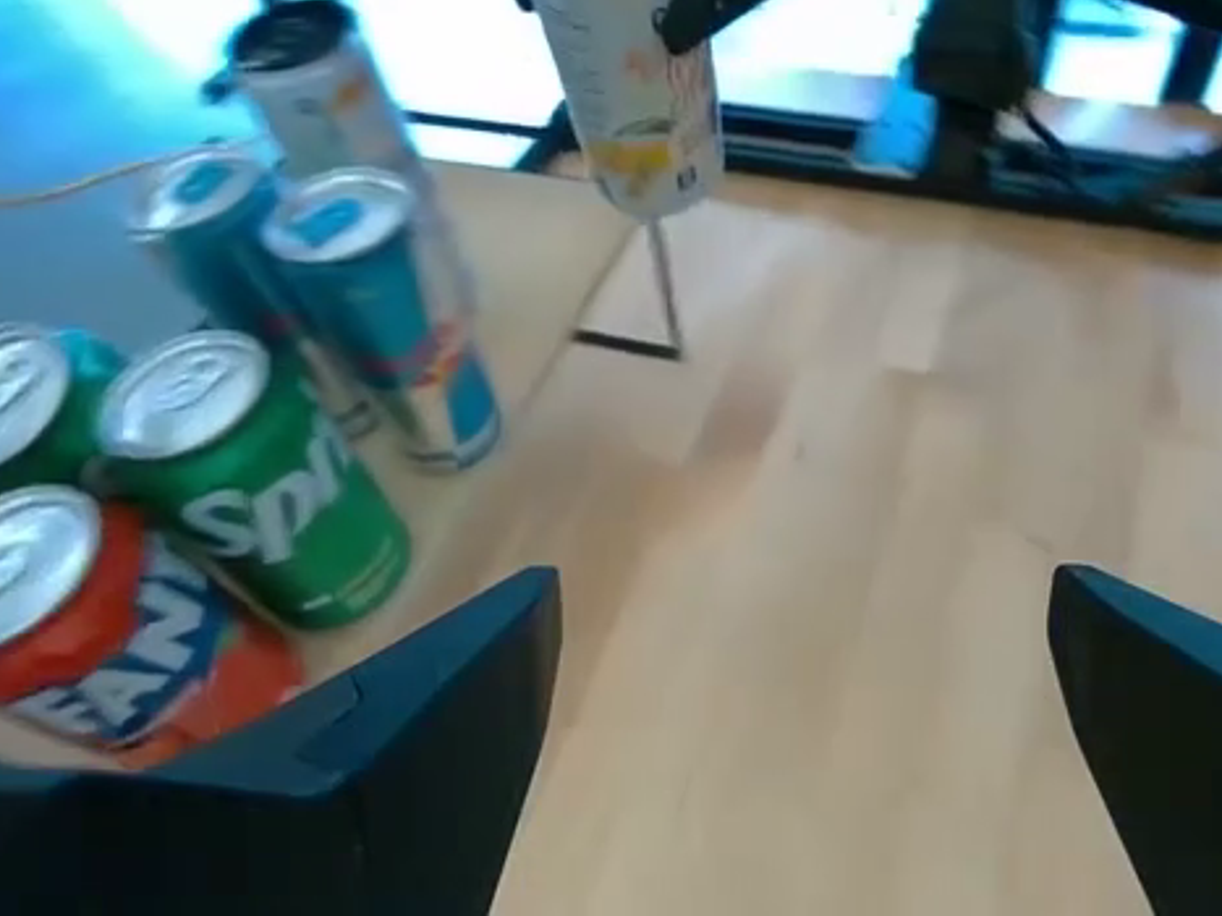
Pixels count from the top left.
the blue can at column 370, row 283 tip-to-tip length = 13.9 centimetres.
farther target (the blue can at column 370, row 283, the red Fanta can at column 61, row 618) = The blue can.
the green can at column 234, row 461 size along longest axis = 12.8 centimetres.
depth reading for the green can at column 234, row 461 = 27.1 centimetres.
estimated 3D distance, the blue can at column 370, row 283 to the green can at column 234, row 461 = 7.9 centimetres.
